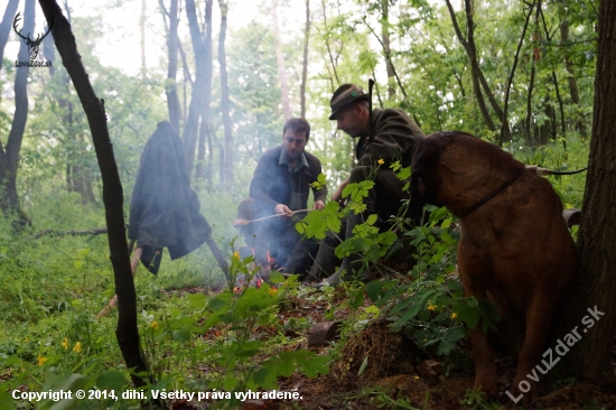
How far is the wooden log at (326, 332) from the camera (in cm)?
329.9
